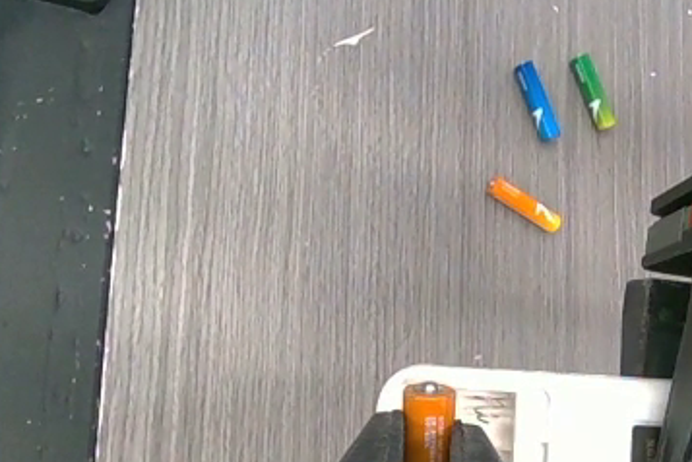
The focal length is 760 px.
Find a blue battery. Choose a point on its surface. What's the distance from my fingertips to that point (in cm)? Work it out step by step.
Where the fingertips would meet: pixel (424, 431), depth ≈ 14.9 cm
Blue battery: pixel (528, 78), depth ≈ 39.9 cm
Ahead = object depth - fingertip depth = 39.9 - 14.9 = 25.0 cm
Right of the fingertips ≈ 5.0 cm
Down from the fingertips ≈ -15.5 cm
Distance = √(ahead² + right² + down²) = √(25.0² + 5.0² + (-15.5)²) = 29.8 cm
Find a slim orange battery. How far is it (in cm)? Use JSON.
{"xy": [429, 402], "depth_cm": 13.9}
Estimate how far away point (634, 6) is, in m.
0.445
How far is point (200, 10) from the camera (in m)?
0.339
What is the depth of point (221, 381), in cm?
33.2
